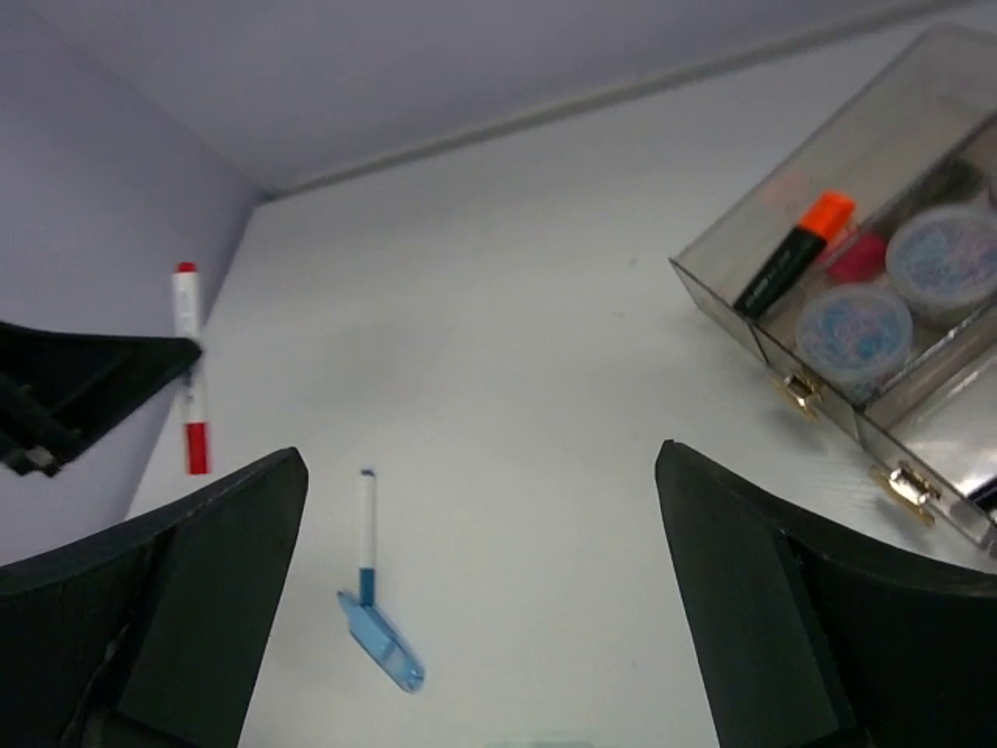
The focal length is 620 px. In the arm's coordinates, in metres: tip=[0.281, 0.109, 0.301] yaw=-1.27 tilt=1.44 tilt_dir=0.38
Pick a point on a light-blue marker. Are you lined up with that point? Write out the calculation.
Light-blue marker: pixel (376, 635)
Spot straight below the gripper: (755, 622)
Offset right in the image ≈ -0.285 m
Offset up in the image ≈ 0.017 m (measured in the arm's xy plane; from this camera angle, the point appears below the landing spot)
Image right, in the arm's axes = (cos(yaw), sin(yaw)) = (cos(-1.27), sin(-1.27)) = (0.296, -0.955)
Image up, in the arm's axes = (-sin(yaw), cos(yaw)) = (0.955, 0.296)
Move = offset right · image right + offset up · image up = -0.285 · (0.296, -0.955) + 0.017 · (0.955, 0.296) = (-0.068, 0.277) m
Goal = tip + move = (0.281, 0.109) + (-0.068, 0.277) = (0.213, 0.386) m
Distance to move = √((-0.068)² + 0.277²) = 0.285 m
Lined up (within 0.02 m)? 0.285 ≥ 0.02, so no
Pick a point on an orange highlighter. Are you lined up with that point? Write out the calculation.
Orange highlighter: pixel (829, 214)
Spot straight below the gripper: (755, 622)
Offset right in the image ≈ 0.110 m
Offset up in the image ≈ 0.253 m
Image right, in the arm's axes = (cos(yaw), sin(yaw)) = (cos(-1.27), sin(-1.27)) = (0.296, -0.955)
Image up, in the arm's axes = (-sin(yaw), cos(yaw)) = (0.955, 0.296)
Move = offset right · image right + offset up · image up = 0.110 · (0.296, -0.955) + 0.253 · (0.955, 0.296) = (0.274, -0.030) m
Goal = tip + move = (0.281, 0.109) + (0.274, -0.030) = (0.555, 0.079) m
Distance to move = √(0.274² + (-0.030)²) = 0.276 m
Lined up (within 0.02 m)? 0.276 ≥ 0.02, so no
